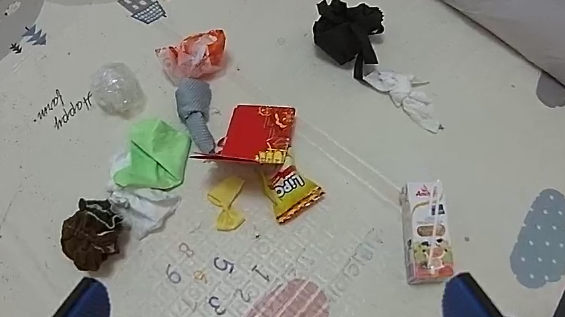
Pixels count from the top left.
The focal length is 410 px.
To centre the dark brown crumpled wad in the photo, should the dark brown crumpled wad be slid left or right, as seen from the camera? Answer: right
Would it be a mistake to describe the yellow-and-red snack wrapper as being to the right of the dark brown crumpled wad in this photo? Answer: no
